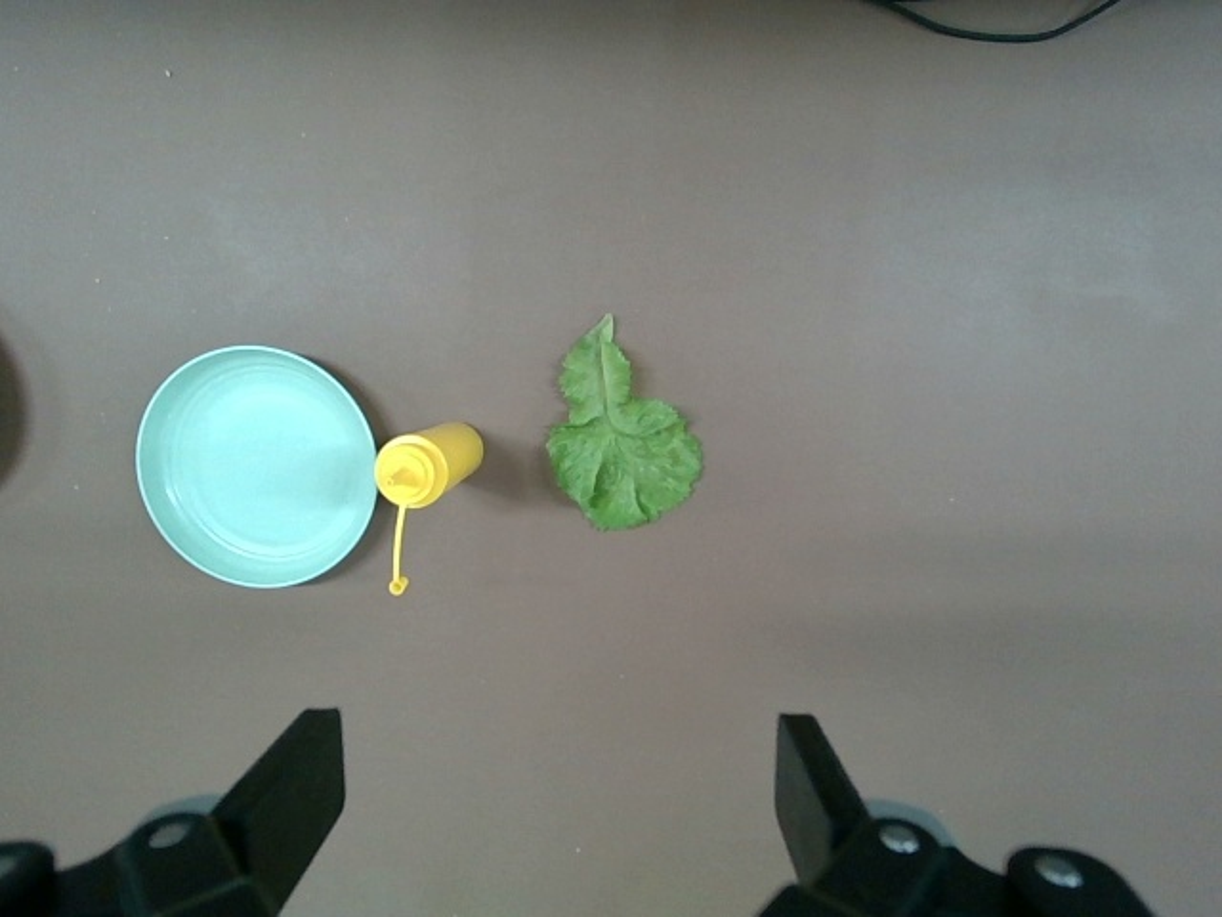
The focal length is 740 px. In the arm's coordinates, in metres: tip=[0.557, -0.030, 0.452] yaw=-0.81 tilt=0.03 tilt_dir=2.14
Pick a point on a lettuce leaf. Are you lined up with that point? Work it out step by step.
Lettuce leaf: pixel (625, 453)
Going straight down, the gripper lands at: (612, 475)
Offset right in the picture: about 0.011 m
Offset up in the picture: about 0.017 m
Picture right, in the arm's axes = (cos(yaw), sin(yaw)) = (cos(-0.81), sin(-0.81)) = (0.689, -0.724)
Picture up, in the arm's axes = (-sin(yaw), cos(yaw)) = (0.724, 0.689)
Move = offset right * picture right + offset up * picture up = 0.011 * (0.689, -0.724) + 0.017 * (0.724, 0.689) = (0.020, 0.004) m
Target = tip + move = (0.557, -0.030) + (0.020, 0.004) = (0.577, -0.026) m
Distance to move = sqrt(0.020^2 + 0.004^2) = 0.02040 m
Lined up (within 0.02 m)? 0.02040 >= 0.02, so no
